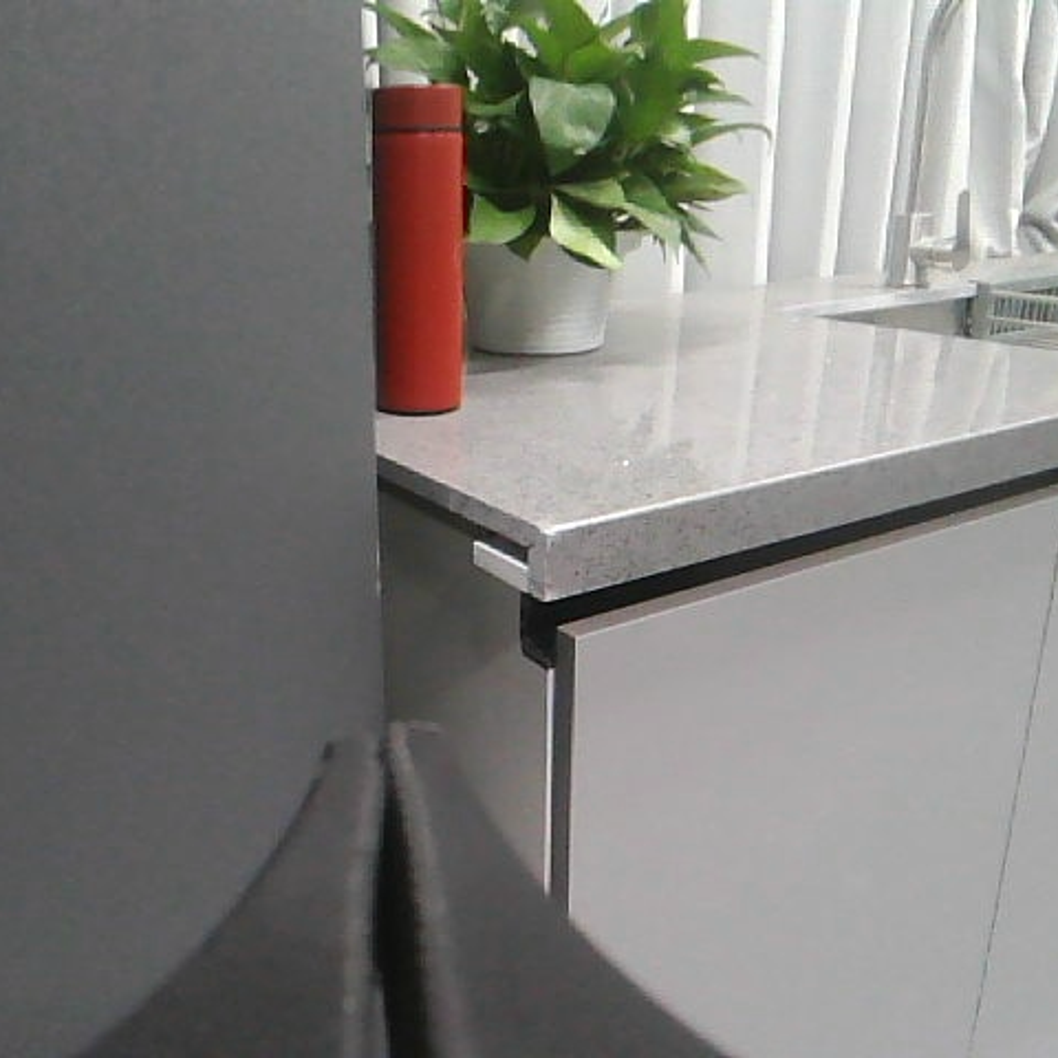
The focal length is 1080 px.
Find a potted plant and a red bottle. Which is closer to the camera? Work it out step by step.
Potted plant: at (578, 111), depth ~ 99.3 cm
Red bottle: at (419, 247), depth ~ 85.4 cm
Compare the depths: 85.4 < 99.3
Answer: red bottle
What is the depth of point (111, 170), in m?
0.43
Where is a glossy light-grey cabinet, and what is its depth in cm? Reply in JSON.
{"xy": [799, 794], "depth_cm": 82.3}
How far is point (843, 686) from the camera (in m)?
0.81
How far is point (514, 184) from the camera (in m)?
1.07
